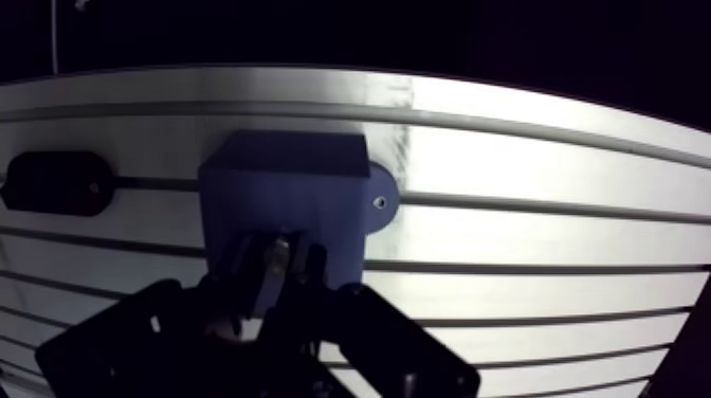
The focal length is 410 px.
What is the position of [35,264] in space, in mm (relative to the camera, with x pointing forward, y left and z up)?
(273, 276, -47)

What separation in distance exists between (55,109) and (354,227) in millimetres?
227

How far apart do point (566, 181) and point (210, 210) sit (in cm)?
21.6

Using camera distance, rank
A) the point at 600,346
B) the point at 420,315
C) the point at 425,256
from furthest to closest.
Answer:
the point at 600,346, the point at 420,315, the point at 425,256

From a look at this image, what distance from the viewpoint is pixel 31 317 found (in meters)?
0.305

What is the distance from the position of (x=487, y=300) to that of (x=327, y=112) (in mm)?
175

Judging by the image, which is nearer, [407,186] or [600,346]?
[407,186]

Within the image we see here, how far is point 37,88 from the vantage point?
0.209 m

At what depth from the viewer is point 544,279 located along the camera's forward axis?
0.275m

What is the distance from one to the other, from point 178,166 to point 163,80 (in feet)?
0.180

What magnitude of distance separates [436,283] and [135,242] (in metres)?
0.218

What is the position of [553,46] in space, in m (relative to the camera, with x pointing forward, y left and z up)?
(0.207, -0.121, 0.098)

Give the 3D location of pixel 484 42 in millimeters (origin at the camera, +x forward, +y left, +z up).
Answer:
(207, -75, 95)

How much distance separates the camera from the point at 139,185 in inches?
9.75

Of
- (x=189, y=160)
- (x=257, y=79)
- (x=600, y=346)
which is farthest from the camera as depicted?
(x=600, y=346)

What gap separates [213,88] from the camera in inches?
8.50

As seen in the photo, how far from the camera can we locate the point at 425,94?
0.716 ft

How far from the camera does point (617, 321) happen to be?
0.978ft

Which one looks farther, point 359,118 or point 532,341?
point 532,341

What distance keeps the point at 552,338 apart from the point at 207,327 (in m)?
0.295

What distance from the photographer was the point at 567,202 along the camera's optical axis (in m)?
0.252

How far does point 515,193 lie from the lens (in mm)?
243
